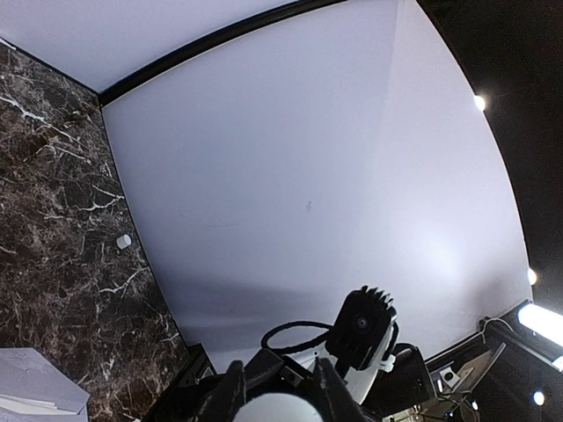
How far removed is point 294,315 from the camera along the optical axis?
0.704 meters

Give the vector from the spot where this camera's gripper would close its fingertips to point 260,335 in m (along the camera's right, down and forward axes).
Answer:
(-0.035, 0.254, 0.620)

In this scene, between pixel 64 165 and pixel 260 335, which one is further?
pixel 260 335

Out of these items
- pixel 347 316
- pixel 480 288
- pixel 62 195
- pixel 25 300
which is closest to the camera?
pixel 347 316

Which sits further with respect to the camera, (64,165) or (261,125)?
(261,125)

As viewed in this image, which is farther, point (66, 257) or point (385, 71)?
point (385, 71)

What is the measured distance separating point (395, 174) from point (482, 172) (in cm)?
25.4

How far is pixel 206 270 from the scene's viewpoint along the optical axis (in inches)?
28.47

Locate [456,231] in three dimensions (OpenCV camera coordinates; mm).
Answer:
(460, 49, 664)

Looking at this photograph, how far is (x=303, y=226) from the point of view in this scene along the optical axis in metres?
0.702

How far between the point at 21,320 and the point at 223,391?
1.209 feet

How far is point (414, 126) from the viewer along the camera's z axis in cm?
67.5

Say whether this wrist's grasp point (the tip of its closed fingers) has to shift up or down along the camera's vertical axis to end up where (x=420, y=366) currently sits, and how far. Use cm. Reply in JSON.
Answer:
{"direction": "down", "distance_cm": 8.4}

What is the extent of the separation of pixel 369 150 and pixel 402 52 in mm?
301

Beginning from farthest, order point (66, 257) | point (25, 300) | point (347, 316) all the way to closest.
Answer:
point (66, 257) → point (25, 300) → point (347, 316)

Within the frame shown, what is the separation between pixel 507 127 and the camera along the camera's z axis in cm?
197.0

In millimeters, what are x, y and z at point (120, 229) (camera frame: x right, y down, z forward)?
(-329, 36, 592)

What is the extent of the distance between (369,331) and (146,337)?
485 mm

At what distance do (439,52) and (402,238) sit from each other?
0.523 meters

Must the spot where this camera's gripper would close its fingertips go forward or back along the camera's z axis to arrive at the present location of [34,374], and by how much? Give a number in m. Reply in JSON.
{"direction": "forward", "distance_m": 0.146}

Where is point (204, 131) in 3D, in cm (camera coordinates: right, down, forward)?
(-17.4, -20.2, 72.6)

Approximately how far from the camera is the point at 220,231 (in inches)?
28.37

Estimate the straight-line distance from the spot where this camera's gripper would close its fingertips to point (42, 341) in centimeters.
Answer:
37.4

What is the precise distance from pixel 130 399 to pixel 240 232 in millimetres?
444

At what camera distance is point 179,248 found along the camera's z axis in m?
0.729

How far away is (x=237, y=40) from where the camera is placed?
721mm

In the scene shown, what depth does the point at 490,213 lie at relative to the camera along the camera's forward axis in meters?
0.652
